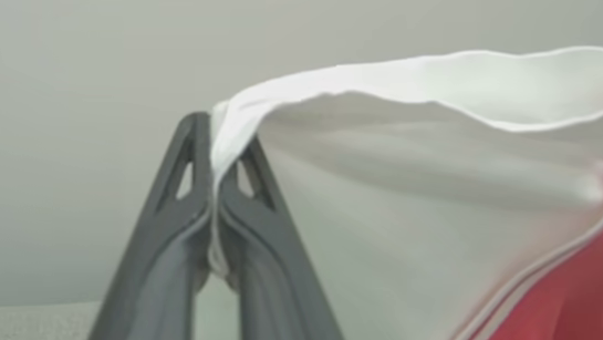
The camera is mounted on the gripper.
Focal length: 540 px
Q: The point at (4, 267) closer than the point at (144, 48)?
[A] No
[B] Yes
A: [A]
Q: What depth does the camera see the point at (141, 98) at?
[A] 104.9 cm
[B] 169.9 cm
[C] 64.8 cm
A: [C]
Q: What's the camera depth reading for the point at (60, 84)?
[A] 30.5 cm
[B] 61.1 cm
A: [B]
